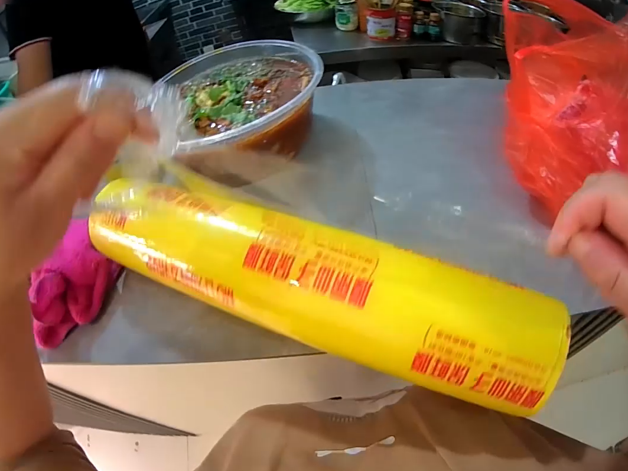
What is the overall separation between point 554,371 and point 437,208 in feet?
0.704

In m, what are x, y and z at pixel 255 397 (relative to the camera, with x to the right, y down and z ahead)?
(-0.283, 0.767, 1.593)

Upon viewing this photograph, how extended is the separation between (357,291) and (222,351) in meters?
0.151

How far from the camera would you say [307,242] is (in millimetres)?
240

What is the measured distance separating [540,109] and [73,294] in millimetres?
541

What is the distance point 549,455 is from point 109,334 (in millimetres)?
412

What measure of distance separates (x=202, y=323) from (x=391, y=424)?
0.190 m

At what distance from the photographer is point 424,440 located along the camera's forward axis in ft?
0.749

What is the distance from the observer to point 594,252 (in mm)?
122

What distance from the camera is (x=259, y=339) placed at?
0.302 metres

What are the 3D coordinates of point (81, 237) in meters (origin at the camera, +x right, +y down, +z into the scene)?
(-0.251, -0.005, 0.335)

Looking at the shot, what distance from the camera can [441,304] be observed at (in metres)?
0.204

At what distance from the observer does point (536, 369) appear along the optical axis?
0.176 m

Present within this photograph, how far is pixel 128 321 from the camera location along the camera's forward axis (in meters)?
0.330

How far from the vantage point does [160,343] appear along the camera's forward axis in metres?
0.313

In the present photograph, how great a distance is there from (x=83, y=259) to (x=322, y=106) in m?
0.360

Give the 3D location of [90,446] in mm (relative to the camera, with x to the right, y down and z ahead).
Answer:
(-1068, 947, 1242)

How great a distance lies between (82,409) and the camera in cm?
86.5
